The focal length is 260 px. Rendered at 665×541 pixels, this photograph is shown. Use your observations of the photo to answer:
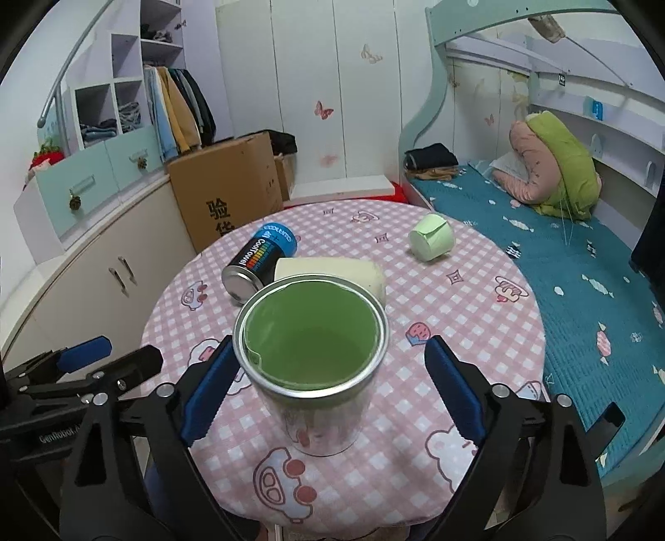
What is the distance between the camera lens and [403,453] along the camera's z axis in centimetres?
15.8

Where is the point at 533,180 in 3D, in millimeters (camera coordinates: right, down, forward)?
(1078, -470, 1005)

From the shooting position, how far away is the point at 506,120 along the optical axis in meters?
1.375

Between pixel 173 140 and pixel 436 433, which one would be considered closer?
pixel 436 433

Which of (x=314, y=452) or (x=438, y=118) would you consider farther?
(x=438, y=118)

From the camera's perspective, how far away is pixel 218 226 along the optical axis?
3.698 feet

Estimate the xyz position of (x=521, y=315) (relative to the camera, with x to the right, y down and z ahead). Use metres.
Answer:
(0.228, 0.058, 0.244)

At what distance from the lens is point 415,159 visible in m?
1.406

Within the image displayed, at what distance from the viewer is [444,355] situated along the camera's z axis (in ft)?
0.315

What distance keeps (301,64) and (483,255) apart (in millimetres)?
1614

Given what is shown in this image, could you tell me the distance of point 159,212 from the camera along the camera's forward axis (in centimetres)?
92.6

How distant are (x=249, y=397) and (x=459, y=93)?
6.498 ft

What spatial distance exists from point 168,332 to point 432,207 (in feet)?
4.025

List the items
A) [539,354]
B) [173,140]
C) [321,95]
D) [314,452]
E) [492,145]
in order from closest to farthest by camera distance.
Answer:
[314,452]
[539,354]
[173,140]
[321,95]
[492,145]

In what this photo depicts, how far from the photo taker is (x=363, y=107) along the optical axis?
143.1cm

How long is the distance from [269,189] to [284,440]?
44.30 inches

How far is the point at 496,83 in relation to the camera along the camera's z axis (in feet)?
3.961
